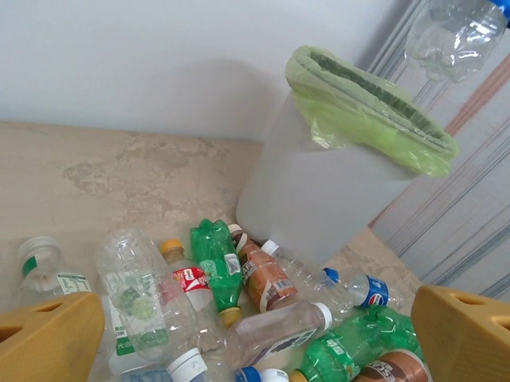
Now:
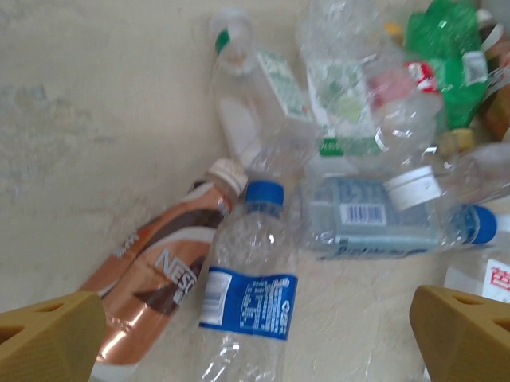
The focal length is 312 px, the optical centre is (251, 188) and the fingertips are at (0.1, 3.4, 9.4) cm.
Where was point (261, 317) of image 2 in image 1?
out of view
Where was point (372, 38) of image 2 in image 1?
[147, 260]
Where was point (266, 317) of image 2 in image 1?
out of view
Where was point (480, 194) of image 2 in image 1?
[245, 358]
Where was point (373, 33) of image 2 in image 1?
[150, 255]
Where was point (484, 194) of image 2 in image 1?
[247, 358]
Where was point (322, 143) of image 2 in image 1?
[117, 343]
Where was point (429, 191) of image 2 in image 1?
[195, 368]
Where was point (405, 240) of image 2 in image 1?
out of view
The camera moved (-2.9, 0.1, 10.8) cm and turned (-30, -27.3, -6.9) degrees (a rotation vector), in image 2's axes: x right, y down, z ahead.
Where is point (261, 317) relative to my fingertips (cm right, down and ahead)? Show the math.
In image 1: out of view, so can't triangulate
Estimated depth ~ 19.3 cm
Right of the camera = (x - centre x) * depth / focal length = (261 - 251) * 19.3 / 312 = 0.6 cm
Down from the camera = (y - centre y) * depth / focal length = (317 - 188) * 19.3 / 312 = 8.0 cm
From the fingertips = (right, down, depth) - fingertips = (0.6, 8.0, 19.3) - (0.1, 3.4, 9.4) = (0.5, 4.6, 9.9) cm
Between the fingers? no
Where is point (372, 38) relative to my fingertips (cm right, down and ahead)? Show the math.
In image 1: (147, 260)
Lens distortion: small
Without the rotation = (147, 260) rotated by (30, 27.3, 6.9) degrees = (305, 86)
Shift in x = 305 - 372 = -67 px
Pixels from centre = 305 - 251 = 54 px
Depth = (focal length * move right - pixels from centre * move ahead) / shift = (312 * (-2.9) - 54 * 10.8) / (-67) = (-904.8 - 583.2) / (-67) = -1488 / (-67) = 22.2 cm
Right of the camera ~ 8.7 cm
Down from the camera ~ -10.8 cm
From the fingertips = (right, down, depth) - fingertips = (8.7, -10.8, 22.2) - (0.1, 3.4, 9.4) = (8.6, -14.2, 12.8) cm
Between the fingers? no
